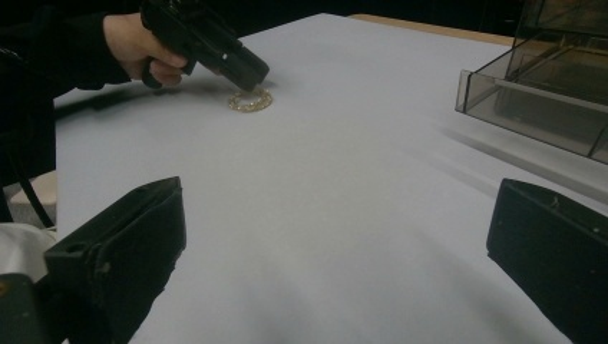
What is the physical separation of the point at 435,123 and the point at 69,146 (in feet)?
1.173

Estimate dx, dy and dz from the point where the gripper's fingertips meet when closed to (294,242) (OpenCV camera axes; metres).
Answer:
(-0.014, 0.036, 0.074)

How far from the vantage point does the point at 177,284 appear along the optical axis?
0.174 metres

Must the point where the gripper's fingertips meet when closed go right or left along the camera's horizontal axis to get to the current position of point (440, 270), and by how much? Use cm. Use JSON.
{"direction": "right", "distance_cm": 6.2}

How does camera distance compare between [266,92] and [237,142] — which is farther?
[266,92]

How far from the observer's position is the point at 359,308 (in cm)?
15.0

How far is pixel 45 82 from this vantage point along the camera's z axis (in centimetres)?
33.0

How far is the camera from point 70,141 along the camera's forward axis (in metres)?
0.329

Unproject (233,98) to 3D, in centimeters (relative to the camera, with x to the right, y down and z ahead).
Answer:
(-8.1, -8.4, 35.7)

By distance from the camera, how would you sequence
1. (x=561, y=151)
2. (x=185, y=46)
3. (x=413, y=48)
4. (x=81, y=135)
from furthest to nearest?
(x=413, y=48), (x=81, y=135), (x=185, y=46), (x=561, y=151)

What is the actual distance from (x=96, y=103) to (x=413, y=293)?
1.415 feet

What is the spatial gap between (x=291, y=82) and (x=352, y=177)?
191 millimetres

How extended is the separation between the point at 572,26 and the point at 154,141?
0.344m

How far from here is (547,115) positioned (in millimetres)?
170

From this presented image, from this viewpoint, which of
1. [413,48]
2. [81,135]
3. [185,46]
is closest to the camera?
[185,46]

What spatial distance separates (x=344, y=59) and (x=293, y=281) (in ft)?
1.087

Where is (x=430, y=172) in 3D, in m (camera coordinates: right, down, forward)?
(0.090, 0.001, 0.220)

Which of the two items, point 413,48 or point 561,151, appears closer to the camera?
point 561,151

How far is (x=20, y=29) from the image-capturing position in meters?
0.307

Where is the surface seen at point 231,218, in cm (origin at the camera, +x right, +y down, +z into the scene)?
(-4.8, 3.1, 20.9)

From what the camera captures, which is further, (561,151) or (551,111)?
(561,151)

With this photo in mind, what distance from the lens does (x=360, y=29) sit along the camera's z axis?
512 mm

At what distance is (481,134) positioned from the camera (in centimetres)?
24.8

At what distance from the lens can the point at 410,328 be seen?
140mm

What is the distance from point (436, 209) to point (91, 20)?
1.247ft

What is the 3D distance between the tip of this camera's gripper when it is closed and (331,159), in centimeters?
13.5

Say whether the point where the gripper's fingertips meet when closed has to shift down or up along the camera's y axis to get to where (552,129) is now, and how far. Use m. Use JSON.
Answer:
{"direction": "up", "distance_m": 0.030}
